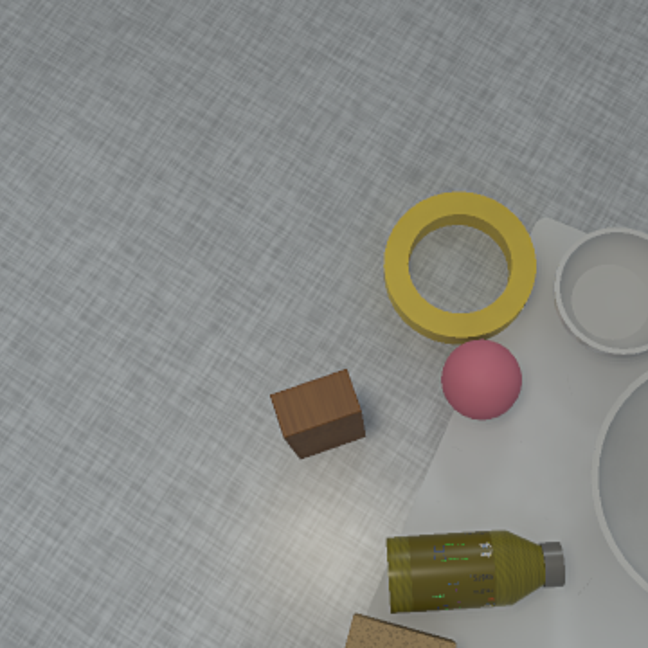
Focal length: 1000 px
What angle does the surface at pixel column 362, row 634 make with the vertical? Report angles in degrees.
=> 90 degrees.
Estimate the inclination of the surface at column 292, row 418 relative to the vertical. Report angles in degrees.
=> 90 degrees.
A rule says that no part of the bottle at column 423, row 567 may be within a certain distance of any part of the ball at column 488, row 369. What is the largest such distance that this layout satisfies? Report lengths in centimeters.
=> 7.6 centimeters.
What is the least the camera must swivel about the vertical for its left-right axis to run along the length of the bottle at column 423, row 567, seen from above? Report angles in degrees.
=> 3 degrees.
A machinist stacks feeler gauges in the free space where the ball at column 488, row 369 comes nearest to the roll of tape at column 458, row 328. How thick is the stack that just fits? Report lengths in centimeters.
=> 0.5 centimeters.
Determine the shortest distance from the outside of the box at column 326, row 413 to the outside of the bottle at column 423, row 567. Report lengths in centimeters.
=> 7.3 centimeters.
